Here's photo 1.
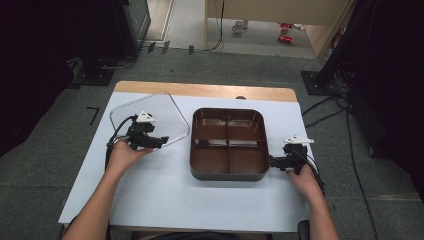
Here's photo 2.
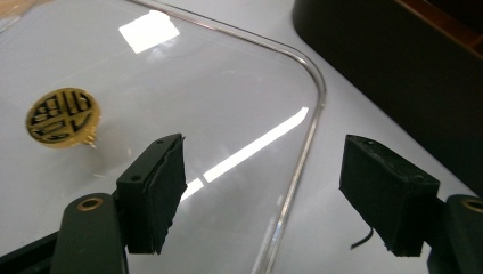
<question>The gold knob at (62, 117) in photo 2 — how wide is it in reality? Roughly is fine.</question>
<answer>34 mm</answer>
